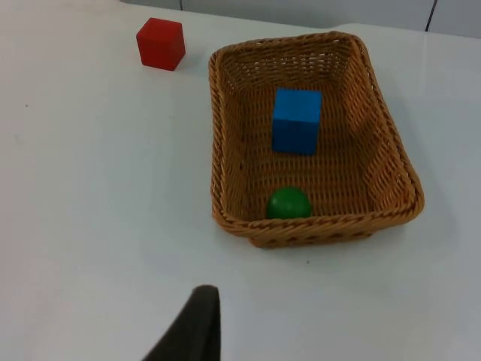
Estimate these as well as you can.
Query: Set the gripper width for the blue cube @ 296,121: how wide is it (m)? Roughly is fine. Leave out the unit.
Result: 0.05
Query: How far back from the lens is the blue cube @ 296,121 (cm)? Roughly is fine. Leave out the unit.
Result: 49
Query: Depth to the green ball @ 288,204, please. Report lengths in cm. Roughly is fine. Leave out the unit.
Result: 43
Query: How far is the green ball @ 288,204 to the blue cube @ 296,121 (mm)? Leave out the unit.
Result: 102
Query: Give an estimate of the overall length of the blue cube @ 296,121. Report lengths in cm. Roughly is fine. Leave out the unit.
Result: 7
